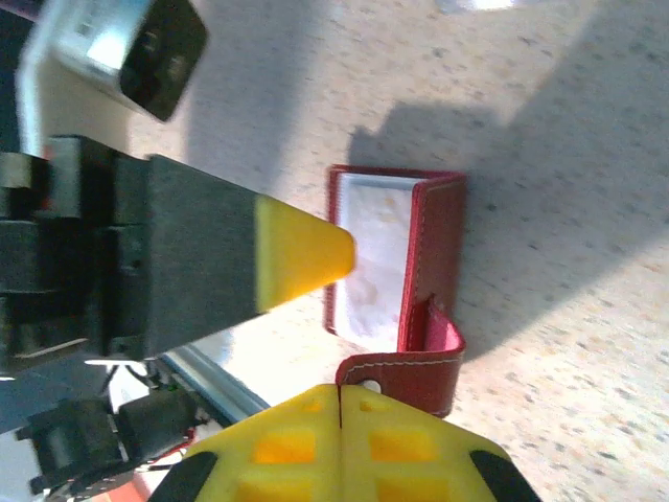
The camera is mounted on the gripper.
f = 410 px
Prompt: Given the surface at 23,369 and the surface at 359,457, return the one farther from the camera.
Response: The surface at 23,369 is further away.

Prompt: What's the z-distance of the surface at 376,411 from the camera? No need to be exact.
Response: Close to 8 cm.

Prompt: Any idea how far the surface at 241,168 is from the surface at 376,411? No need to be exact.
Response: About 27 cm, straight-line.

Prompt: The surface at 241,168: how much farther than the surface at 597,140? No need to be exact.
Response: Looks like 16 cm.

